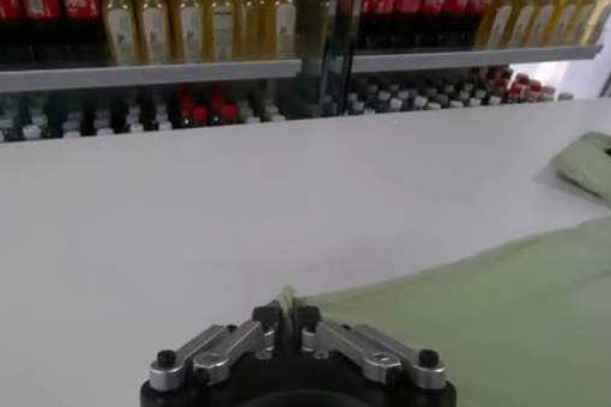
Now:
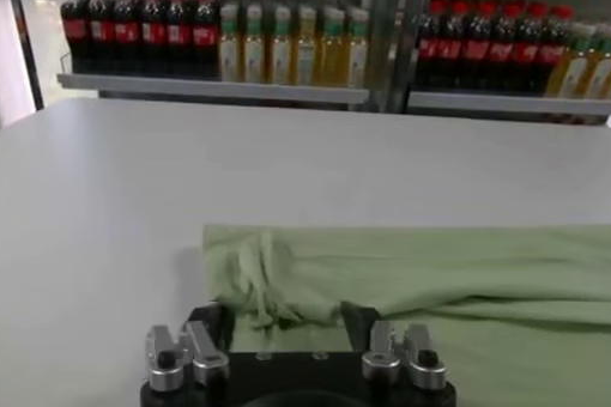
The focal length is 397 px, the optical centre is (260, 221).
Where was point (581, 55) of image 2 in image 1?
[507, 2]
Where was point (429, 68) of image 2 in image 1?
[363, 27]
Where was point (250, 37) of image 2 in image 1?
[147, 3]
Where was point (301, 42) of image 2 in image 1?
[214, 5]
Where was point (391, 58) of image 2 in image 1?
[330, 14]
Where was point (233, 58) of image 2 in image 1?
[127, 32]
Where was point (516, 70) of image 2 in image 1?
[450, 21]
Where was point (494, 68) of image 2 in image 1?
[429, 22]
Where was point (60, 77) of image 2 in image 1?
out of view
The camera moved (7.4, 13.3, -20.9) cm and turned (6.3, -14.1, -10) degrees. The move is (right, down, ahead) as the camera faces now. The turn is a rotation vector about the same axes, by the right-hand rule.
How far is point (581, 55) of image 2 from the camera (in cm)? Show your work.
Match in image 1: (507, 2)
Lens distortion: small
Without the rotation = (507, 2) rotated by (-6.3, 14.1, 10) degrees = (691, 76)
Disparity in x = 691 - 581 = 110 px
Pixels from centre = 691 - 260 = 431 px
Depth = (focal length * move right - pixels from centre * move ahead) / disparity = (397 * 7.4 - 431 * (-20.9)) / 110 = (2937.8 - (-9007.9)) / 110 = 11945.7 / 110 = 108.6 cm
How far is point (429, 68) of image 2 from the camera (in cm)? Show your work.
Match in image 1: (363, 27)
Lens distortion: small
Without the rotation = (363, 27) rotated by (-6.3, 14.1, 10) degrees = (501, 91)
Disparity in x = 501 - 429 = 72 px
Pixels from centre = 501 - 260 = 241 px
Depth = (focal length * move right - pixels from centre * move ahead) / disparity = (397 * 7.4 - 241 * (-20.9)) / 72 = (2937.8 - (-5036.9)) / 72 = 7974.7 / 72 = 110.8 cm
